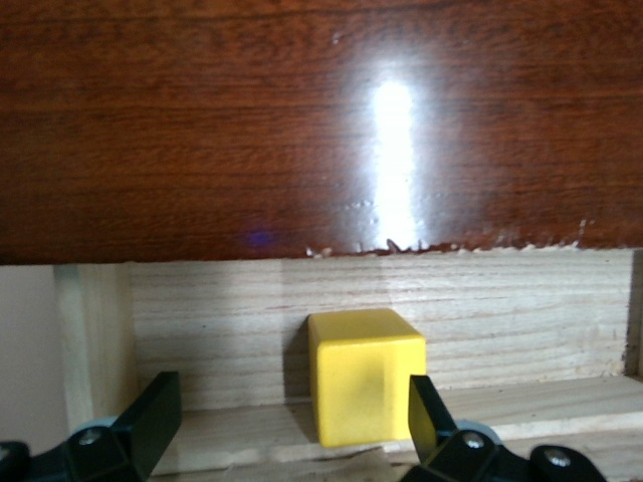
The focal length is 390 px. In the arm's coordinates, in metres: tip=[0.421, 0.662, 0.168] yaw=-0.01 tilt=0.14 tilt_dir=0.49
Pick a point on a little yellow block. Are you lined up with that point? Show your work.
Little yellow block: pixel (367, 351)
Spot straight below the gripper: (291, 346)
Error right in the image ≈ 0.031 m
Error up in the image ≈ 0.011 m
Image right, in the arm's axes = (cos(yaw), sin(yaw)) = (cos(-0.01), sin(-0.01)) = (1.000, -0.010)
Image up, in the arm's axes = (-sin(yaw), cos(yaw)) = (0.010, 1.000)
Move = error right · image right + error up · image up = 0.031 · (1.000, -0.010) + 0.011 · (0.010, 1.000) = (0.031, 0.011) m
New position = tip + move = (0.421, 0.662) + (0.031, 0.011) = (0.452, 0.673) m
Distance to move = √(0.031² + 0.011²) = 0.033 m
Lined up (within 0.02 m)? 0.033 ≥ 0.02, so no
